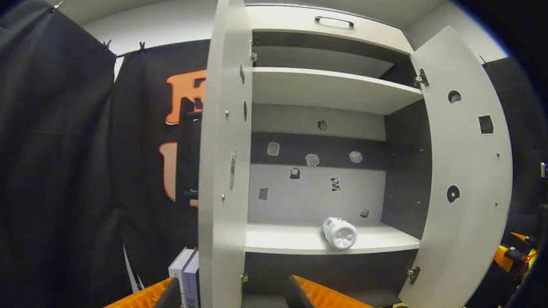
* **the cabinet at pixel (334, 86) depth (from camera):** 53.7 centimetres
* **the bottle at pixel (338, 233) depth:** 39.0 centimetres
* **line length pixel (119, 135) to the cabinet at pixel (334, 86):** 91.8 centimetres
